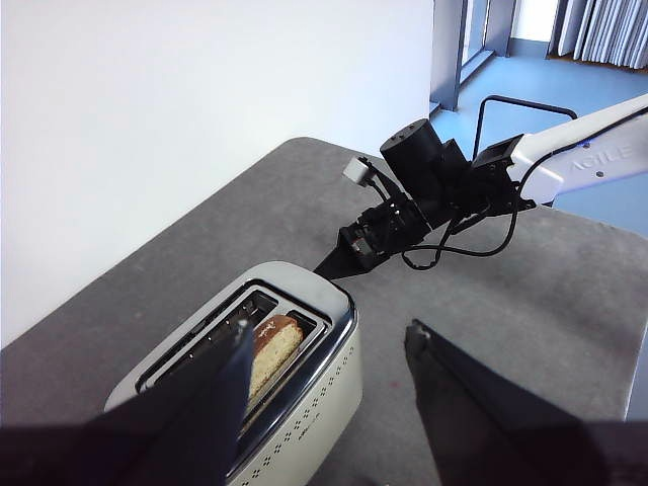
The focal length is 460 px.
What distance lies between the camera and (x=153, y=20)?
72.1 centimetres

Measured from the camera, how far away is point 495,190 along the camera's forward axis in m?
0.497

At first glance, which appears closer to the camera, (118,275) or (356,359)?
(356,359)

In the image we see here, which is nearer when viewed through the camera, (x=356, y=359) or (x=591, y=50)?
(x=356, y=359)

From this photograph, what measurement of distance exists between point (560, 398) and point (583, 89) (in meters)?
2.922

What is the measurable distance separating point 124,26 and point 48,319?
0.472m

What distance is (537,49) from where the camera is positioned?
10.662 ft

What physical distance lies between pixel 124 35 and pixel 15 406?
55.2 cm

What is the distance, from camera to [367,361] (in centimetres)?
63.8

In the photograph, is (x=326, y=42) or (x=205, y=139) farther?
(x=326, y=42)

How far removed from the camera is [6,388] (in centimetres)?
65.5

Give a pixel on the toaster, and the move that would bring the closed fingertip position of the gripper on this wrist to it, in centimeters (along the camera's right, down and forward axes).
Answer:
(315, 406), offset (-1.6, 13.1, 31.3)

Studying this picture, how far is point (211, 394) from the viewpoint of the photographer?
92mm

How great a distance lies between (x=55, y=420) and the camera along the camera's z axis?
61.2 centimetres

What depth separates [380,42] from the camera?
4.245ft

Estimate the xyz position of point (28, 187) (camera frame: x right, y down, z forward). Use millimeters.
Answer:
(-430, -79, 655)

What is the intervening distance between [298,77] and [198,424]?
1061 millimetres

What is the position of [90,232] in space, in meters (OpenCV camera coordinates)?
(-0.398, -0.019, 0.764)
